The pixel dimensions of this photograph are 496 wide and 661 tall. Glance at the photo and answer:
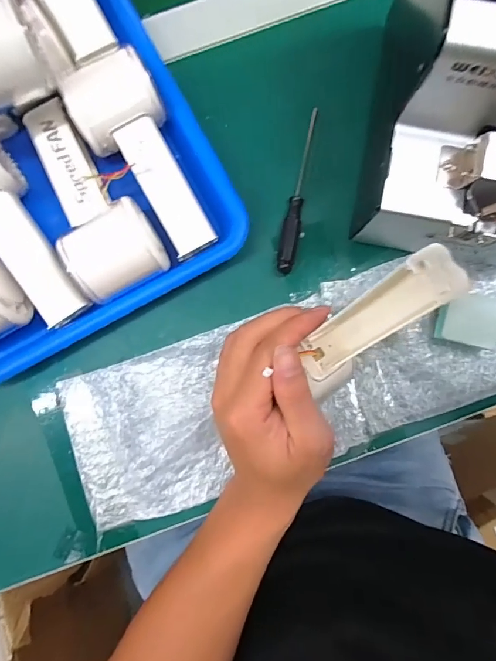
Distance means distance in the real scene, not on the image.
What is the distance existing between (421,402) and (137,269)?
236 millimetres

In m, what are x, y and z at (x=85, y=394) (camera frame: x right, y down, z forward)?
(-0.127, 0.050, 0.327)

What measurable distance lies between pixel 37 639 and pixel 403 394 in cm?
81.5

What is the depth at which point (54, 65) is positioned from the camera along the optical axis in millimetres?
289

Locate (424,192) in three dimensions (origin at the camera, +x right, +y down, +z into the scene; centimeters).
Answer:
(10.9, -8.5, 25.9)

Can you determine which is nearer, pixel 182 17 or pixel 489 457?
pixel 182 17

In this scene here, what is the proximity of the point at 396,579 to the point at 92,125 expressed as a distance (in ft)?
1.268

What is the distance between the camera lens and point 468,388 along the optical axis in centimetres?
32.3

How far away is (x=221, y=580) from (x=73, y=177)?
0.970 feet

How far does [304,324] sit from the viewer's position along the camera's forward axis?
25.3 cm

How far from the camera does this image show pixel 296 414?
0.795 feet

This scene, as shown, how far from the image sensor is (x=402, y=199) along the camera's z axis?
0.847 feet

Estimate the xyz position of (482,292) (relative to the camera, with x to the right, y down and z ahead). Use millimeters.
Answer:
(183, -30, 327)

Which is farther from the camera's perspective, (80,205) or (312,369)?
(80,205)

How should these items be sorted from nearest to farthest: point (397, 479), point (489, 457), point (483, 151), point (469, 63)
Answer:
point (469, 63), point (483, 151), point (397, 479), point (489, 457)

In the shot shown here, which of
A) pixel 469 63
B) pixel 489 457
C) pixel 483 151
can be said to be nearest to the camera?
pixel 469 63

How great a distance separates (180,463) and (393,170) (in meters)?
0.254

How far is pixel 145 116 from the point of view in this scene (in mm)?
301

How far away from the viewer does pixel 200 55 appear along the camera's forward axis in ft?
1.064

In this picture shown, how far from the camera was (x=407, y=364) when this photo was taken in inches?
12.78

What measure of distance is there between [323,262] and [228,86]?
16.0 cm

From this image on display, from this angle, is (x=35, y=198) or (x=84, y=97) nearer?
(x=84, y=97)

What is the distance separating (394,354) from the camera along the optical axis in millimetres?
326
